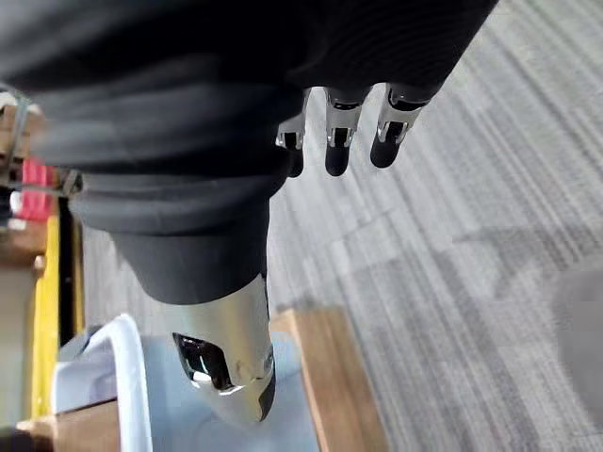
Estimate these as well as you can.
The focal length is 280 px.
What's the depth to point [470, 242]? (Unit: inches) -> 21.0
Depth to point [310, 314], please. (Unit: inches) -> 23.5
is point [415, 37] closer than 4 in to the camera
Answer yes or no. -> yes
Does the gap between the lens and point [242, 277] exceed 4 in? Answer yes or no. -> no
